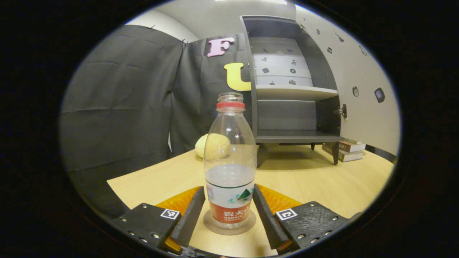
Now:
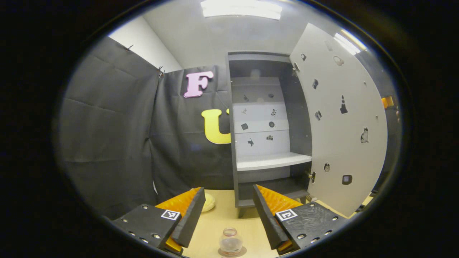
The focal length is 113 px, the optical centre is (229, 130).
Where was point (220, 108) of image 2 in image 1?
[242, 62]
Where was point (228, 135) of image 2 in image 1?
[250, 83]
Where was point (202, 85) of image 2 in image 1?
[224, 47]
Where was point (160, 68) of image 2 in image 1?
[183, 40]
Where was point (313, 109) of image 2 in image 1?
[324, 47]
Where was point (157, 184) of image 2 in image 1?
[173, 138]
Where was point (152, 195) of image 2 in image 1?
[165, 151]
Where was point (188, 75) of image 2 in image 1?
[210, 41]
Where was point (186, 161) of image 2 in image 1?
[206, 111]
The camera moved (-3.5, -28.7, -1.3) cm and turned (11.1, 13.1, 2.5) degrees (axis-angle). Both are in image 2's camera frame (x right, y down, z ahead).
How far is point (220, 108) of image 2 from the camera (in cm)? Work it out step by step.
Match in image 1: (242, 62)
Lens distortion: too large to triangulate
Depth by eye: about 94.2 cm
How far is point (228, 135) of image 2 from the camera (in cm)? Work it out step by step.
Match in image 1: (250, 83)
Lens distortion: too large to triangulate
Depth by eye: about 87.6 cm
